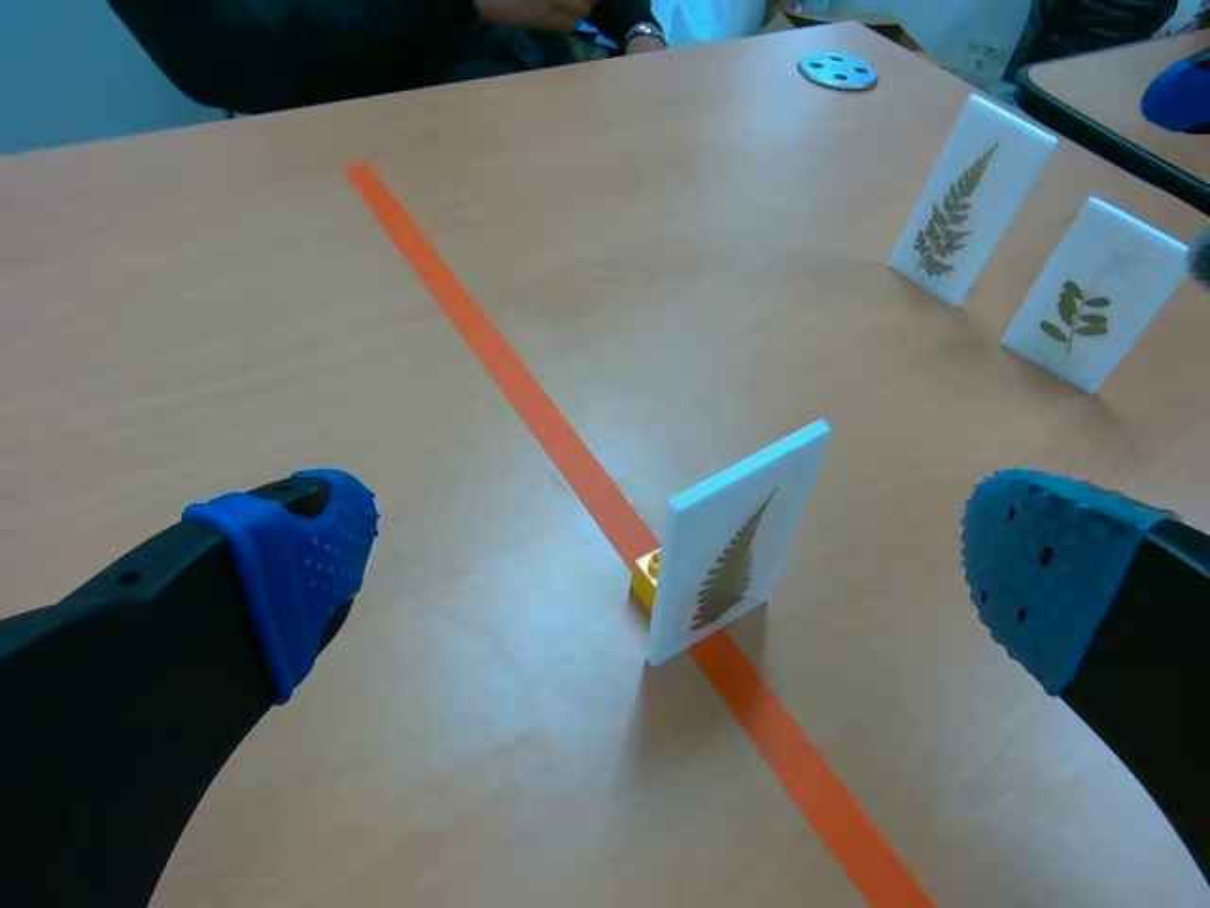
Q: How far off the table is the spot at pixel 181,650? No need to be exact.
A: 0.21m
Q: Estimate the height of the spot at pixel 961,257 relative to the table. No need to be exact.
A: 0.03m
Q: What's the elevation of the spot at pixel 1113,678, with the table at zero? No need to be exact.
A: 0.21m
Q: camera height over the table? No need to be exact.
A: 0.28m
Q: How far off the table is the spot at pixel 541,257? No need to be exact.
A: 0.00m
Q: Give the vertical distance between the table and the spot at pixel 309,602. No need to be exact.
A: 0.19m
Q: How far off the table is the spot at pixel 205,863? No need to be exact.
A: 0.00m
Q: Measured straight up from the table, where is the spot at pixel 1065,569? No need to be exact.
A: 0.21m
